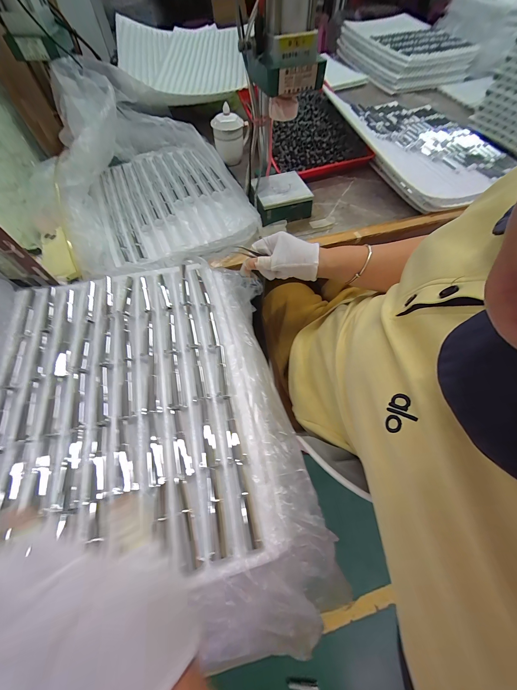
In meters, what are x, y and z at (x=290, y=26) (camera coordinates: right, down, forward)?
(0.047, -0.462, 0.361)

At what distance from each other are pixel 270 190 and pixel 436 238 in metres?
0.449

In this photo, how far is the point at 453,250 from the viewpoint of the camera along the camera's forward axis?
0.216 metres

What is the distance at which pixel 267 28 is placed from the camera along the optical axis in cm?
37.4

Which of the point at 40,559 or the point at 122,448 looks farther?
the point at 122,448

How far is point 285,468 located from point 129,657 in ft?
0.608

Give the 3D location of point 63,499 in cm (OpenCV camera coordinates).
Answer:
(-20.1, 15.9, 25.6)

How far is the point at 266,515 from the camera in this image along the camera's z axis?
9.99 inches

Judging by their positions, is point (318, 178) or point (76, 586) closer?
point (76, 586)

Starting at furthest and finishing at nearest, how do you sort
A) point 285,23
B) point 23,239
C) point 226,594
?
point 23,239
point 285,23
point 226,594

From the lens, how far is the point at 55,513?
0.247 m

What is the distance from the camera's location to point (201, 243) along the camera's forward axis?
0.510 m

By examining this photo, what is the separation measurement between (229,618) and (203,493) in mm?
97

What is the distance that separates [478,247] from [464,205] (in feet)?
1.733

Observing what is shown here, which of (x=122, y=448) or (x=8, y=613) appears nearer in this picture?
(x=8, y=613)

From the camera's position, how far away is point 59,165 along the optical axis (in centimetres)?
52.5

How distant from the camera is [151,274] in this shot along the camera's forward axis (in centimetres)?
42.4

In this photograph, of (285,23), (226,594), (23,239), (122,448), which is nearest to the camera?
(226,594)

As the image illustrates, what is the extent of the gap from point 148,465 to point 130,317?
211 mm

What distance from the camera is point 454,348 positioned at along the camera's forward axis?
0.499ft

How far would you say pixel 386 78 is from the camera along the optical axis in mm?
978

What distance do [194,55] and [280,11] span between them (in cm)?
83.1

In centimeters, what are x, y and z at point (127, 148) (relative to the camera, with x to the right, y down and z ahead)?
(-35.9, -53.8, 68.2)
